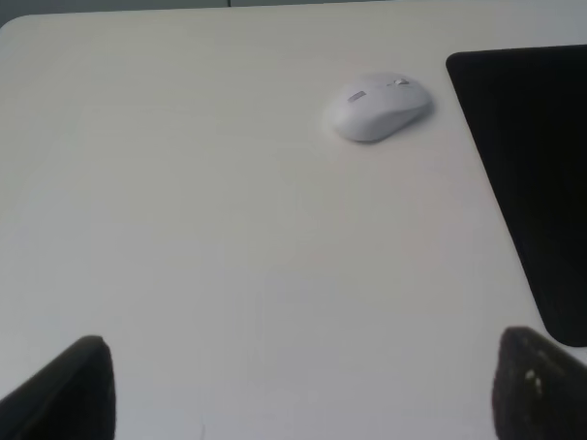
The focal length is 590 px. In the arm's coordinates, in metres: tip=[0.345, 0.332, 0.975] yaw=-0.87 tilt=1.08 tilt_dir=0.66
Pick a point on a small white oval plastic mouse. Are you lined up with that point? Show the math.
Small white oval plastic mouse: at (379, 108)
Going straight down, the gripper lands: below the image
Offset right in the image ≈ 0.105 m
Offset up in the image ≈ 0.347 m
Image right, in the arm's axes = (cos(yaw), sin(yaw)) = (cos(-0.87), sin(-0.87)) = (0.645, -0.764)
Image up, in the arm's axes = (-sin(yaw), cos(yaw)) = (0.764, 0.645)
Move = offset right · image right + offset up · image up = 0.105 · (0.645, -0.764) + 0.347 · (0.764, 0.645) = (0.333, 0.144) m
Goal = tip + move = (0.345, 0.332) + (0.333, 0.144) = (0.678, 0.476) m
Distance to move = √(0.333² + 0.144²) = 0.363 m
Lined up (within 0.02 m)? 0.363 ≥ 0.02, so no
